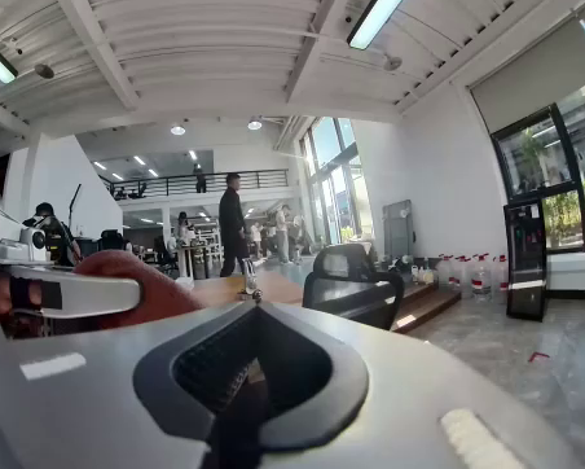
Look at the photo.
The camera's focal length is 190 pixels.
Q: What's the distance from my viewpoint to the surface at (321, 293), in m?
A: 0.98
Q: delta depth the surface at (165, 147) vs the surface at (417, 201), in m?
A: 2.47
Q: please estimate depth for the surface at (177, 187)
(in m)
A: 5.99
